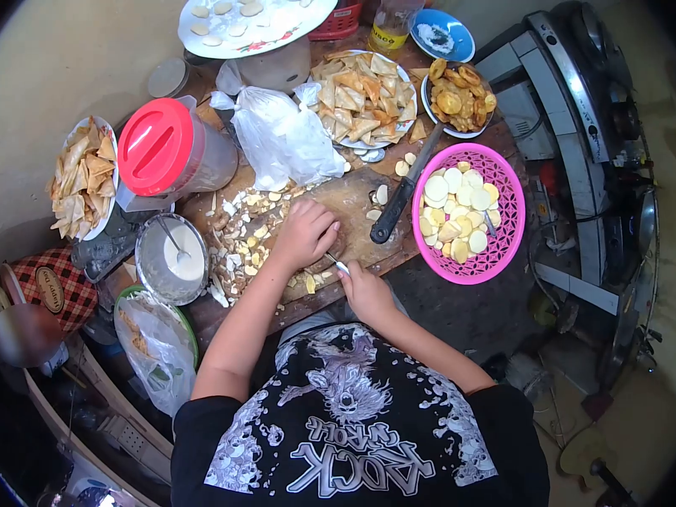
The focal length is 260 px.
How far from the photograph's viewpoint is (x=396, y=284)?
4.471 ft

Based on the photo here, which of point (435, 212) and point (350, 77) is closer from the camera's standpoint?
point (350, 77)

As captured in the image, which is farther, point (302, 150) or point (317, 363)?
point (302, 150)

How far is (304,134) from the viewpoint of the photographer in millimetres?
389

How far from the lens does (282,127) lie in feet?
1.310

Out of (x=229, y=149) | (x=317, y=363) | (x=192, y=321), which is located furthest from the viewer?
(x=192, y=321)

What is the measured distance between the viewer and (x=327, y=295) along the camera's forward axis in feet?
1.756

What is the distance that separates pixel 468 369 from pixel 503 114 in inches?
60.08

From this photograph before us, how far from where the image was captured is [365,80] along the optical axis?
14.37 inches

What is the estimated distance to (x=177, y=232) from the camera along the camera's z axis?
0.476m

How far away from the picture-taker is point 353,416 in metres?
0.234

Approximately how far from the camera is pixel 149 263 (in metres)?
0.436

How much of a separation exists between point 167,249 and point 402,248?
1.647 feet

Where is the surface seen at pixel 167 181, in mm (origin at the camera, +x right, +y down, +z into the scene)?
(-206, -88, 257)

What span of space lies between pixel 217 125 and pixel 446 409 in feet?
1.956

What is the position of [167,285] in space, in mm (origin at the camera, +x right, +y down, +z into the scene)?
(-359, 67, 459)

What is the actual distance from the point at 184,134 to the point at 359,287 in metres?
0.352

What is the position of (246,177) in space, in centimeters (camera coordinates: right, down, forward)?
(-18.2, -15.1, 48.0)

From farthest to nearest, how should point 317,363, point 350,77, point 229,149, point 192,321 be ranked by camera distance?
point 192,321 → point 229,149 → point 350,77 → point 317,363

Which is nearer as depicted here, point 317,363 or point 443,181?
point 317,363

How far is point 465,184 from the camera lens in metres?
0.477

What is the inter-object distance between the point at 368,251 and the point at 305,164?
0.665 feet

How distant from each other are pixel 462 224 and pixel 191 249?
22.49 inches
